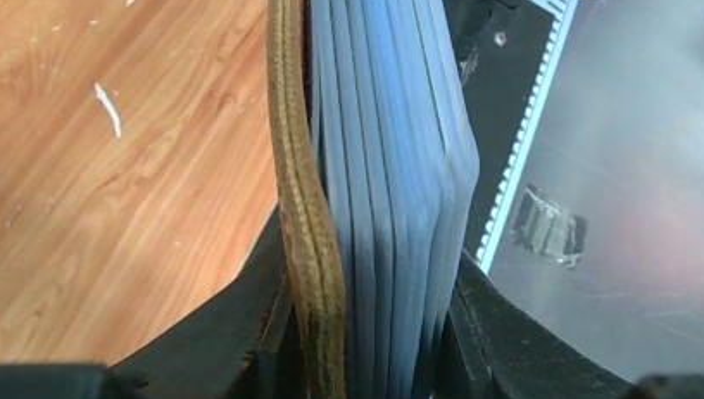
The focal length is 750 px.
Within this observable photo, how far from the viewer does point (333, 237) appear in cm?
9.0

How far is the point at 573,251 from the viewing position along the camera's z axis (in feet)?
1.737

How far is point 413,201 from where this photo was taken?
8.7cm

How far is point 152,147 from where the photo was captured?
16.93 inches

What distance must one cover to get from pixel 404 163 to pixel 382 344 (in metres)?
0.026

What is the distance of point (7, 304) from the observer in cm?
38.1

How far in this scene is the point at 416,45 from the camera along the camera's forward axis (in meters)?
0.090

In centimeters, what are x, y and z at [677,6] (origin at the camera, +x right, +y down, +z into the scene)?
(29.4, -17.5, 65.0)

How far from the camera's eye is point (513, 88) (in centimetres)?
54.5

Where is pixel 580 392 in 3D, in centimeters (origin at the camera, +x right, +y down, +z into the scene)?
(2.3, 1.9, 7.5)

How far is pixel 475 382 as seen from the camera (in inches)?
3.17

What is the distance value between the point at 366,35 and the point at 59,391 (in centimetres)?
6.1

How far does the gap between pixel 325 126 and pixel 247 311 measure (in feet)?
0.099

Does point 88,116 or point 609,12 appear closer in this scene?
point 88,116

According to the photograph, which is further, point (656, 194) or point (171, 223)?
point (656, 194)

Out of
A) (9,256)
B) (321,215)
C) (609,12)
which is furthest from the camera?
(609,12)

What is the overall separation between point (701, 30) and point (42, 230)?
571 millimetres

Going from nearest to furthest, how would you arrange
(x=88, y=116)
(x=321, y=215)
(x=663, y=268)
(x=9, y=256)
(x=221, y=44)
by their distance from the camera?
(x=321, y=215)
(x=9, y=256)
(x=88, y=116)
(x=221, y=44)
(x=663, y=268)

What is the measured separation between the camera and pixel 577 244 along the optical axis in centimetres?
53.2

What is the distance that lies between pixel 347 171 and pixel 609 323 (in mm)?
483

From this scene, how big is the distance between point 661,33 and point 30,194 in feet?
1.702

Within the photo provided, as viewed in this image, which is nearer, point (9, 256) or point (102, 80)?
point (9, 256)

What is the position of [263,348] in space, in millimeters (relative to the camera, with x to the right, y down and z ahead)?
(-10, 18, 91)
